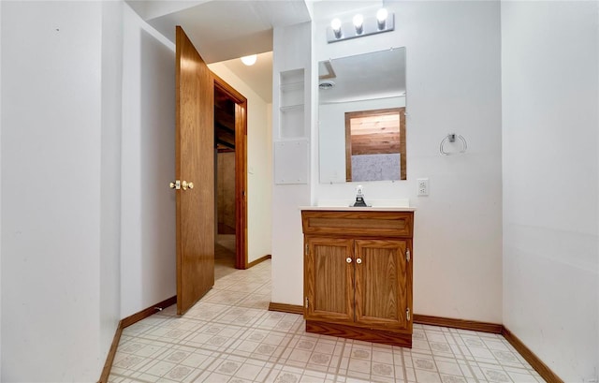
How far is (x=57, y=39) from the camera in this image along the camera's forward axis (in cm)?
100

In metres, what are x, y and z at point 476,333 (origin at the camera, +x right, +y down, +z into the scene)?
(1.12, 0.90, 1.67)

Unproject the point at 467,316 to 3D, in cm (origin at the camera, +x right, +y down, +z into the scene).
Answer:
(110, 82, 173)

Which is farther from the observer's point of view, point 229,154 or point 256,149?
point 229,154

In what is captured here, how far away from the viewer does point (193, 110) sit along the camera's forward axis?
2160 mm

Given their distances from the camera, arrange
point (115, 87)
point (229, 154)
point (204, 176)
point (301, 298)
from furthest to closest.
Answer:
1. point (229, 154)
2. point (204, 176)
3. point (301, 298)
4. point (115, 87)

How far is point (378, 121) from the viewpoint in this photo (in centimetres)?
197

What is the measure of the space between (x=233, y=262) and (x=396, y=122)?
9.59 feet

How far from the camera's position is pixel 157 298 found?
205 centimetres

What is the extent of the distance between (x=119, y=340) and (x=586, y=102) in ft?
8.57

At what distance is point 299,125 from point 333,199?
0.67 metres

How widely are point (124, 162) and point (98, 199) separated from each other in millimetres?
667

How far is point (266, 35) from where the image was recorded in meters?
2.18

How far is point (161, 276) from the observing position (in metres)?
2.10

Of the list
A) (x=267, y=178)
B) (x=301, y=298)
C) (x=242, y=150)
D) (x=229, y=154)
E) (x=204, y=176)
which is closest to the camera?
(x=301, y=298)

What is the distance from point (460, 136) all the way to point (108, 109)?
219 cm

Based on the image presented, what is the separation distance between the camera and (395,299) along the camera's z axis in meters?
1.50

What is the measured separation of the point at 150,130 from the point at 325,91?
55.0 inches

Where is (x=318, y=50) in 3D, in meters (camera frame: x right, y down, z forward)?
(0.15, -1.13, 2.12)

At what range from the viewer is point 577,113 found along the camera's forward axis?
1.08m

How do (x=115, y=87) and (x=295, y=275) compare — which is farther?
(x=295, y=275)

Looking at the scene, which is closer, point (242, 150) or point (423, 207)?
point (423, 207)

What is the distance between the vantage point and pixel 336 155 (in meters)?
2.07
